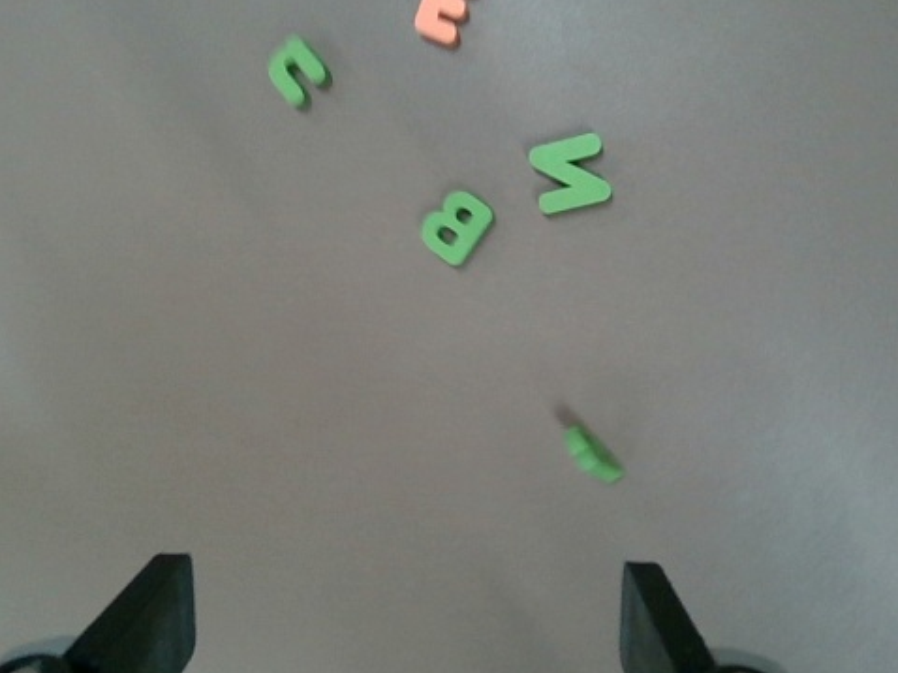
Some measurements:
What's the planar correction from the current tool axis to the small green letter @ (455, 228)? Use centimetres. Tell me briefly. Go 1.0 cm right and 8.9 cm up.
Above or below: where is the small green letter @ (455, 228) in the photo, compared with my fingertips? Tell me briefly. In the photo, the small green letter @ (455, 228) is above the fingertips.
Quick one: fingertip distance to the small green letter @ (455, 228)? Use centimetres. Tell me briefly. 20.3 cm.
